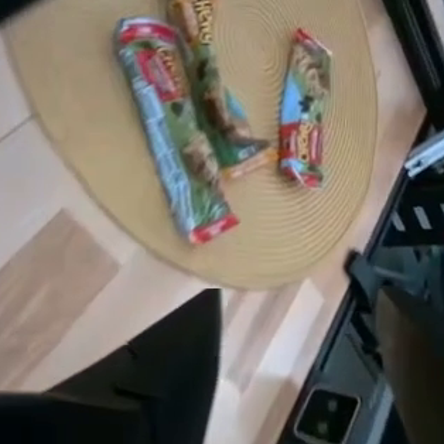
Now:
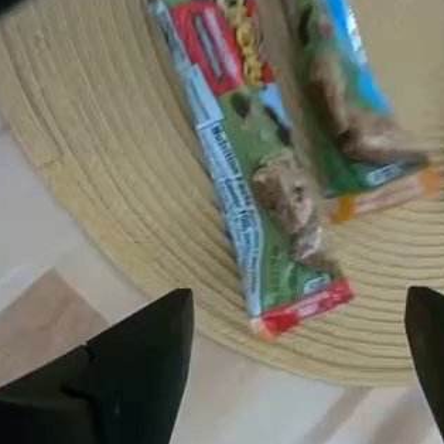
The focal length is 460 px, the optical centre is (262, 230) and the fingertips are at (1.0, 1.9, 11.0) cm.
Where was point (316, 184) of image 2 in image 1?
[215, 155]
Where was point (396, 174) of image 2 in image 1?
[253, 152]
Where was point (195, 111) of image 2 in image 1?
[146, 112]
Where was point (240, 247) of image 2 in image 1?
[175, 194]
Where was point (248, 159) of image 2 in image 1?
[180, 139]
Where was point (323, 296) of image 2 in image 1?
[223, 222]
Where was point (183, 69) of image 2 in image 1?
[140, 88]
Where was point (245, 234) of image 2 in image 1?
[177, 186]
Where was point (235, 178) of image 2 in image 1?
[170, 153]
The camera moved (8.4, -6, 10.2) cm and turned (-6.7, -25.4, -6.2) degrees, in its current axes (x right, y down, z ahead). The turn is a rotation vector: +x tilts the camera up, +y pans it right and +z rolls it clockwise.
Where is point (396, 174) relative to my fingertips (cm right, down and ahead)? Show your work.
In image 1: (253, 152)
Lens distortion: small
Corrected for the turn = (253, 152) rotated by (6.7, 25.4, 6.2) degrees = (486, 95)
Shift in x = 486 - 396 = 90 px
Pixels from centre = 486 - 262 = 224 px
Depth = (focal length * move right - pixels from centre * move ahead) / shift = (460 * 8.4 - 224 * 10.2) / 90 = (3864 - 2284.8) / 90 = 1579.2 / 90 = 17.5 cm
Right of the camera = (x - centre x) * depth / focal length = (396 - 262) * 17.5 / 460 = 5.1 cm
Down from the camera = (y - centre y) * depth / focal length = (174 - 230) * 17.5 / 460 = -2.1 cm
From the fingertips = (right, down, depth) - fingertips = (5.1, -2.1, 17.5) - (1.0, 1.9, 11.0) = (4.1, -4.0, 6.5) cm
Would the fingertips close on that exact spot? no
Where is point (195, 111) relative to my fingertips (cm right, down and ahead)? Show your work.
In image 1: (146, 112)
Lens distortion: small
Corrected for the turn = (146, 112) rotated by (6.7, 25.4, 6.2) degrees = (370, 52)
Shift in x = 370 - 195 = 175 px
Pixels from centre = 370 - 262 = 108 px
Depth = (focal length * move right - pixels from centre * move ahead) / shift = (460 * 8.4 - 108 * 10.2) / 175 = (3864 - 1101.6) / 175 = 2762.4 / 175 = 15.8 cm
Right of the camera = (x - centre x) * depth / focal length = (195 - 262) * 15.8 / 460 = -2.3 cm
Down from the camera = (y - centre y) * depth / focal length = (111 - 230) * 15.8 / 460 = -4.1 cm
From the fingertips = (right, down, depth) - fingertips = (-2.3, -4.1, 15.8) - (1.0, 1.9, 11.0) = (-3.3, -6.0, 4.8) cm
Would the fingertips close on that exact spot? no
